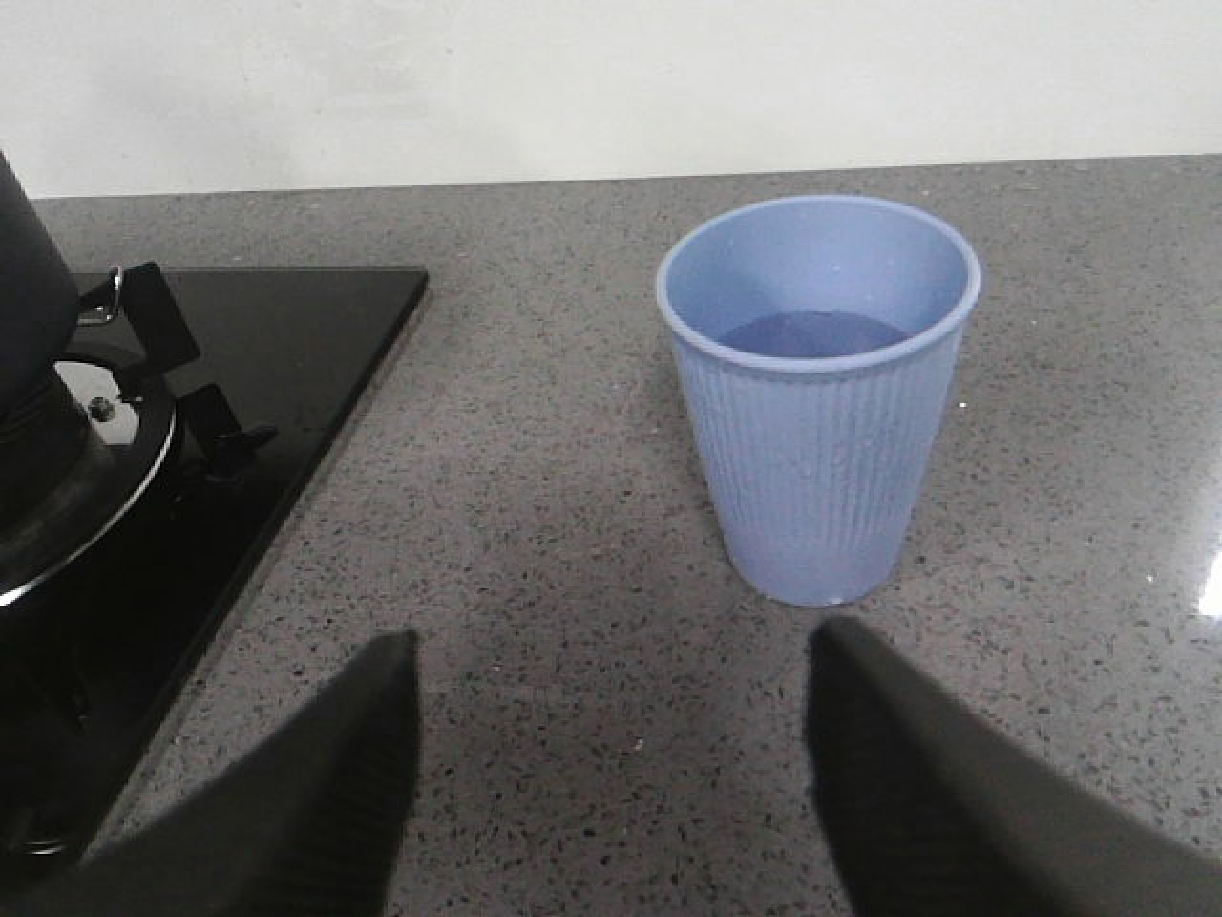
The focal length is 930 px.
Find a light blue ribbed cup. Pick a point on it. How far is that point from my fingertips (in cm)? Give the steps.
Where the fingertips would meet: pixel (623, 692), depth ≈ 11.7 cm
Light blue ribbed cup: pixel (812, 444), depth ≈ 23.5 cm
Ahead = object depth − fingertip depth = 23.5 − 11.7 = 11.8 cm
Right of the fingertips ≈ 4.8 cm
Down from the fingertips ≈ -3.0 cm
Straight-line distance = √(ahead² + right² + down²) = √(11.8² + 4.8² + (-3.0)²) = 13.1 cm
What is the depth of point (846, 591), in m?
0.288
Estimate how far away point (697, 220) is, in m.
0.488
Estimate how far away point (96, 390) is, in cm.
40.8
